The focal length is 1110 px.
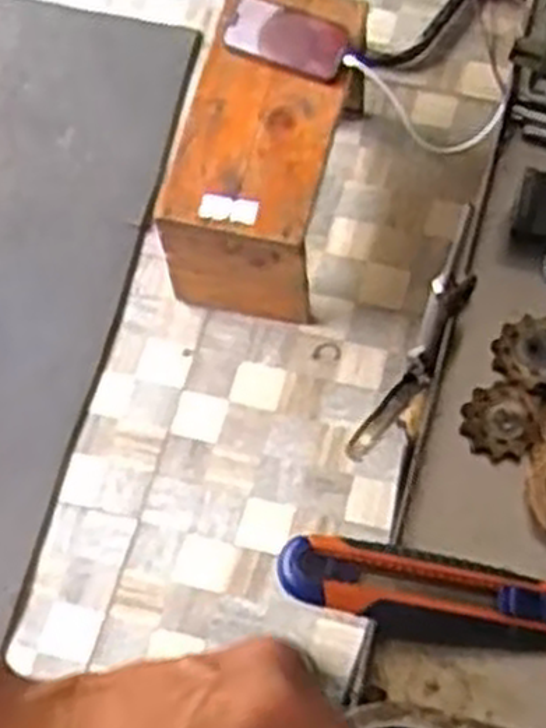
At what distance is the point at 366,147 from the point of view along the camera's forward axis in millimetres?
1789

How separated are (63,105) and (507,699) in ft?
5.030

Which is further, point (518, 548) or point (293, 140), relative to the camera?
point (293, 140)

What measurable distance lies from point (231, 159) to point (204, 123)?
10.4 centimetres

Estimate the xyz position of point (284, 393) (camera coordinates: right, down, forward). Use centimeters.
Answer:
(1.6, 4.3, 157.6)

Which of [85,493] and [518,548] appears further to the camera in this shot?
[85,493]

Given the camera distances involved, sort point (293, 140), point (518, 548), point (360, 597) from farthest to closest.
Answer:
point (293, 140) > point (518, 548) > point (360, 597)

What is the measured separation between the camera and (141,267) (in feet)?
5.613

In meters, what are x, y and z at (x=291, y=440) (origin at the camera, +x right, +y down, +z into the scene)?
(0.025, 0.107, 1.534)

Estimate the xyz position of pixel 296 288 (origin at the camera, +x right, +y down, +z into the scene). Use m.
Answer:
(0.034, -0.103, 1.571)

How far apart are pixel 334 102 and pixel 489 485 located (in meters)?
1.064

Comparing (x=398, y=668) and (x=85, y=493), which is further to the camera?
(x=85, y=493)

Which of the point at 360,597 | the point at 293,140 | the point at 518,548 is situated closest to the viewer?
the point at 360,597

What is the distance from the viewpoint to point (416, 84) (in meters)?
1.832

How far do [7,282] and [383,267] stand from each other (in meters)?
0.568

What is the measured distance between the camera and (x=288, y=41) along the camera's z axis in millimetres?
1545

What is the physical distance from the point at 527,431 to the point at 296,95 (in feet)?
3.476

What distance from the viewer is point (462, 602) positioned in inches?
19.22

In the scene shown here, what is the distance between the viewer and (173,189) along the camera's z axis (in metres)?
1.504

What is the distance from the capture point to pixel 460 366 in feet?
1.879

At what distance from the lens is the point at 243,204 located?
145.9 centimetres

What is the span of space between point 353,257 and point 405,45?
41.4 centimetres

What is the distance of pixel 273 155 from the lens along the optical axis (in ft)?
4.905
